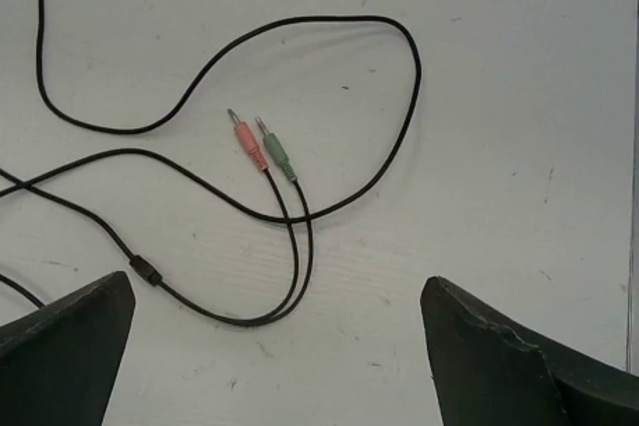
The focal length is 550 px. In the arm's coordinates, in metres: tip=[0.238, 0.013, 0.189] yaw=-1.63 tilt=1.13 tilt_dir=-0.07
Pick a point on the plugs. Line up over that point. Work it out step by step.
Plugs: pixel (274, 151)
Going straight down, the gripper lands at: (281, 330)
Gap right in the picture ≈ -0.006 m
Gap up in the picture ≈ 0.108 m
Picture right, in the arm's axes = (cos(yaw), sin(yaw)) = (cos(-1.63), sin(-1.63)) = (-0.059, -0.998)
Picture up, in the arm's axes = (-sin(yaw), cos(yaw)) = (0.998, -0.059)
Move = gap right * picture right + gap up * picture up = -0.006 * (-0.059, -0.998) + 0.108 * (0.998, -0.059) = (0.108, 0.000) m
Goal = tip + move = (0.238, 0.013) + (0.108, 0.000) = (0.346, 0.013) m
Length of the move = sqrt(0.108^2 + 0.000^2) = 0.108 m
Lined up to begin with (within 0.02 m)? 0.108 >= 0.02, so no
